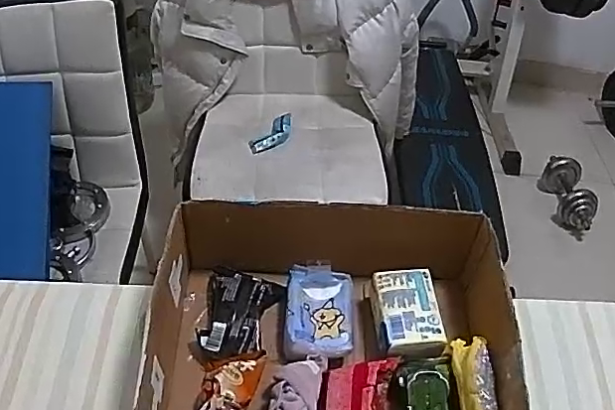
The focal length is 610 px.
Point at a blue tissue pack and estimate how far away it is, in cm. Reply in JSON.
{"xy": [322, 323], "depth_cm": 65.2}
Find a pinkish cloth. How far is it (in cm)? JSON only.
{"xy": [292, 397], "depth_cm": 59.9}
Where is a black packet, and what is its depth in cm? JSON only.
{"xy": [234, 308], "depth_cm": 68.1}
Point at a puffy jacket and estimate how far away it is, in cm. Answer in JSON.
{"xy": [369, 13], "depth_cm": 143.8}
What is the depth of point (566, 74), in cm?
238.8
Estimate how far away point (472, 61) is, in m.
2.312
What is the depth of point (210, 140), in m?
1.534
